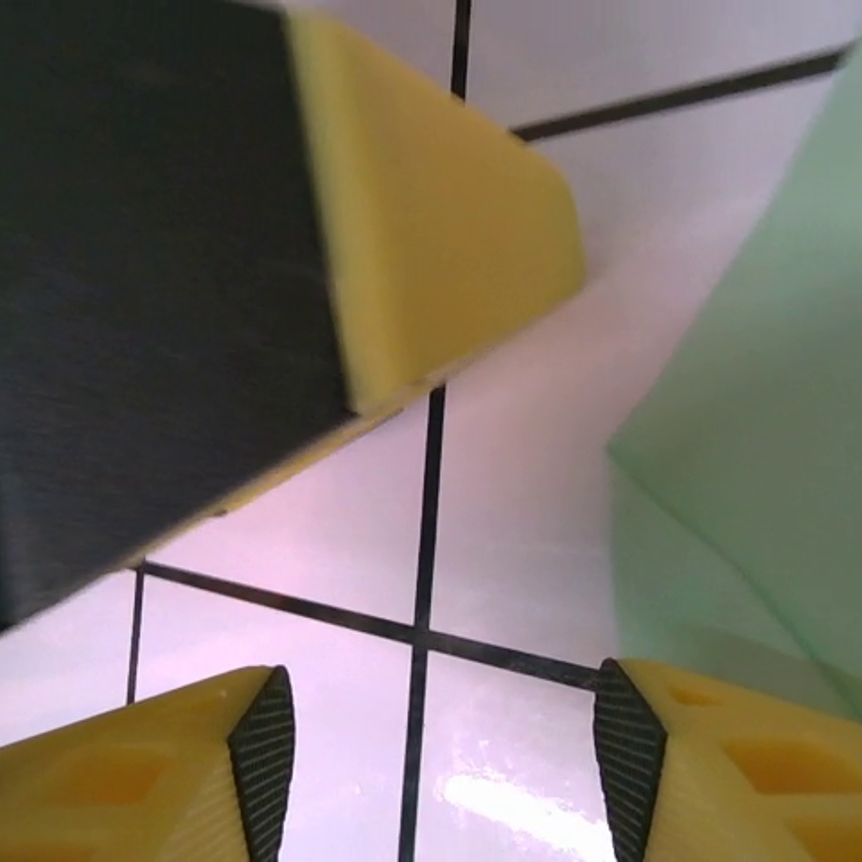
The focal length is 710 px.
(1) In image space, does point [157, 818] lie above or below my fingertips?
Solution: below
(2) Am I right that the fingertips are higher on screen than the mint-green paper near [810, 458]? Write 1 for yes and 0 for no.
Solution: 0
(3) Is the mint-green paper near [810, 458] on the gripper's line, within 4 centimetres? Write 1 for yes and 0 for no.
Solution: 0
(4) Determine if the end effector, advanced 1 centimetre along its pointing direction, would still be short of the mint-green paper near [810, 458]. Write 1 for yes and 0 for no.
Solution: 1
